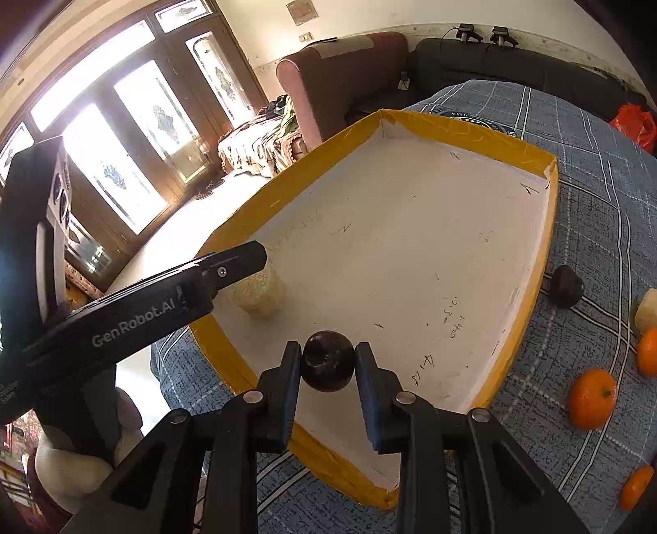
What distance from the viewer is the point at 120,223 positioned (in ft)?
6.937

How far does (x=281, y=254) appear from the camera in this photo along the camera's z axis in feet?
0.726

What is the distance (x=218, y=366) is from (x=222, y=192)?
98.35 inches

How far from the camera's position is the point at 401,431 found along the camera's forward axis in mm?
64

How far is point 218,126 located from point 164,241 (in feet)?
4.903

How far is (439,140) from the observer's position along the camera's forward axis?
24.7 centimetres

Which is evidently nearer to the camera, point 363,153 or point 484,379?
point 484,379

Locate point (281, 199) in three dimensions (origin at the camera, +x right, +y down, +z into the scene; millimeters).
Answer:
(-44, -85, 242)

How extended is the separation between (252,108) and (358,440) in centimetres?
345.3

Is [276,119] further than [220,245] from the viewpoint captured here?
Yes

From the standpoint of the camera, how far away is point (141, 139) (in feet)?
5.983

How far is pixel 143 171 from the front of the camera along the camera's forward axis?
80.31 inches

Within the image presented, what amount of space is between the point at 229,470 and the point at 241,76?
11.419 ft

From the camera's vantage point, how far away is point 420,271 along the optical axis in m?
0.172

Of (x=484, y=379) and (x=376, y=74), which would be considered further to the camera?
(x=376, y=74)

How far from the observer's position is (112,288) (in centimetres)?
216.5

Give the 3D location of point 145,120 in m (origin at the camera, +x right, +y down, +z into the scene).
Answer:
(-1.913, -1.737, 1.745)
